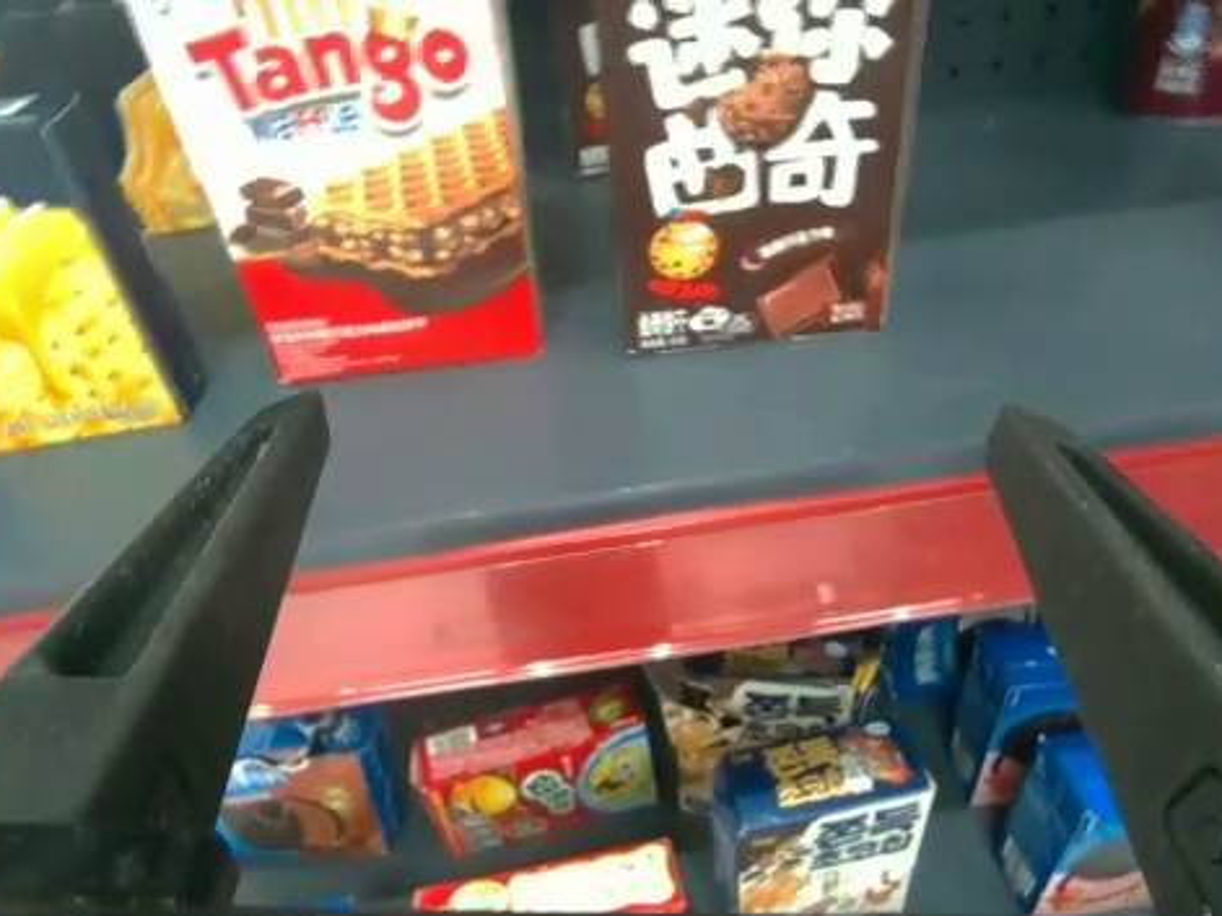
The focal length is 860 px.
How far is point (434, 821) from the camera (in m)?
0.622
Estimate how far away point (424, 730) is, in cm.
58.7
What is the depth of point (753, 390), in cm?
28.2
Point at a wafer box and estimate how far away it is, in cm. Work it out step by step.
Position in the image: (369, 169)
Edges: (207, 192), (522, 160)
Size in pixels = √((522 − 207)² + (192 − 160)²) = 317 px
Physical size ≈ 9.8 cm
Depth = focal length × physical size / size in pixels = 860 × 9.8 / 317 = 26.6 cm
